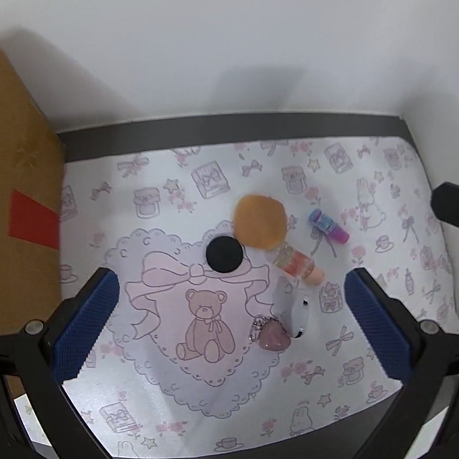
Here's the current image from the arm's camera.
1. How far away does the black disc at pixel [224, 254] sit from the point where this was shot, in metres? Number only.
0.281
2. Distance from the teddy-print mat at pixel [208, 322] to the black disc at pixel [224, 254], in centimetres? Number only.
7.6
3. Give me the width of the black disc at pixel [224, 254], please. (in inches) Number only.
1.6
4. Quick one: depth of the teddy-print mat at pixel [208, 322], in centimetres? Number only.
26.1
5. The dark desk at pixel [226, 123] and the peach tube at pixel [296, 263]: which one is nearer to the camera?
peach tube
